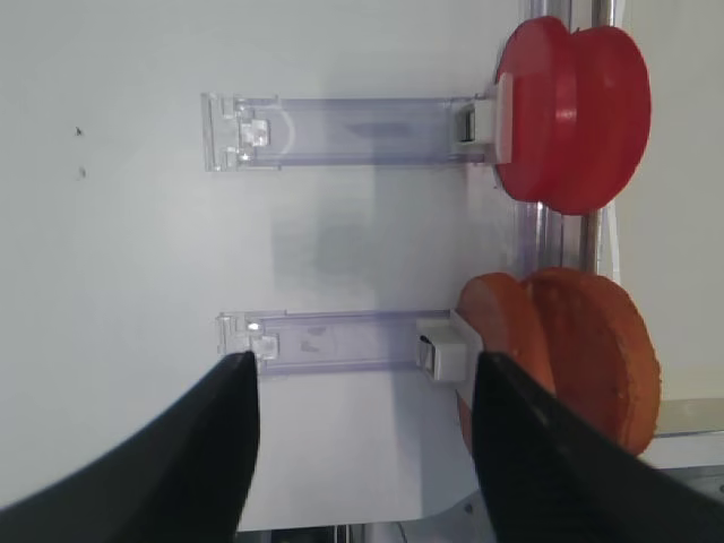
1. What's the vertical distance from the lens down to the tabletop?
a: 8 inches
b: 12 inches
b
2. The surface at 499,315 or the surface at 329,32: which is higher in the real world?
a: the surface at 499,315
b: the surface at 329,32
a
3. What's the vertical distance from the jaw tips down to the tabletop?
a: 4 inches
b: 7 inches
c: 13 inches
b
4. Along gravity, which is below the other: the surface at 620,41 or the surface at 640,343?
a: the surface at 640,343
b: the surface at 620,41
b
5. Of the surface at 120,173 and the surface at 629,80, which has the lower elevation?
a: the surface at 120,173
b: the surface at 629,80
a
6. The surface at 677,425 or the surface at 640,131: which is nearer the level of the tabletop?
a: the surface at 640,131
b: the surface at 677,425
b
